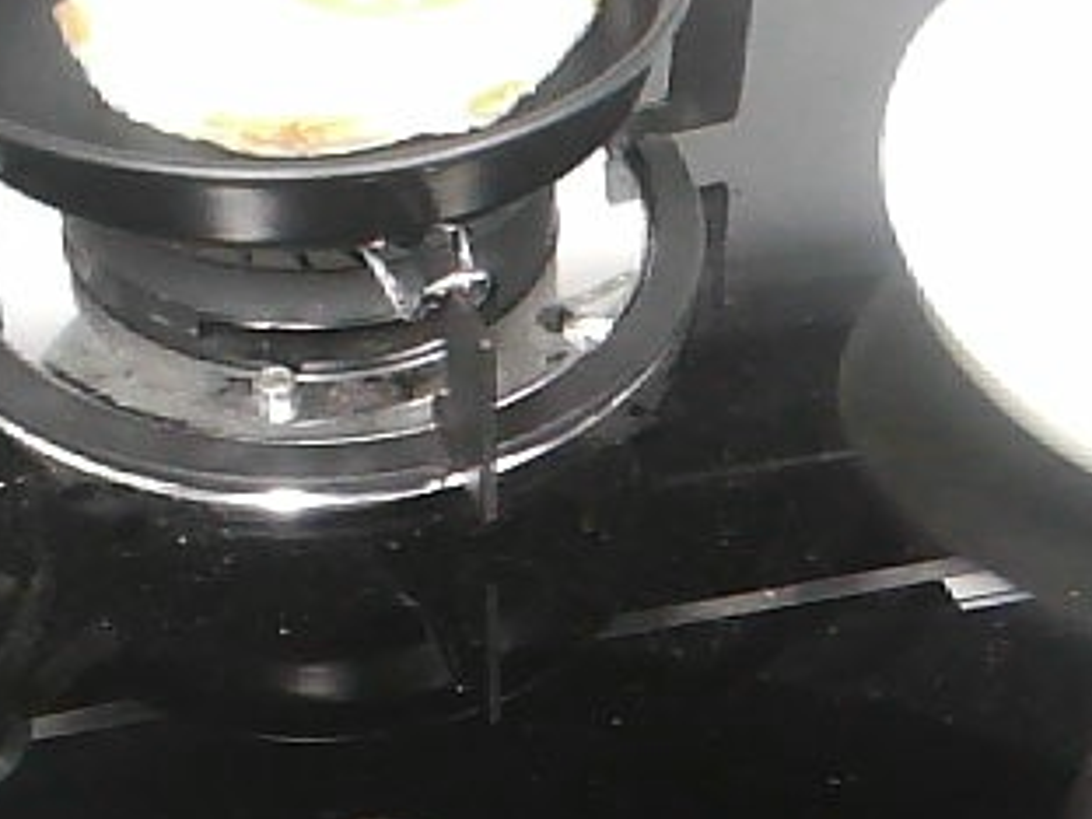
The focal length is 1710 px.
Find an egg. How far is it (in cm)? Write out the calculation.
Position in the image: (260, 19)
Opposite edges: (57, 21), (593, 21)
Apparent size = 593 − 57 = 536 px
Physical size ≈ 10.4 cm
Distance from the camera = focal length × physical size ÷ apparent size = 1710 × 10.4 ÷ 536 = 33.2 cm
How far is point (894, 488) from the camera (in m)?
0.373
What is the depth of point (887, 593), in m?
0.353
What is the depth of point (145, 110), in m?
0.325
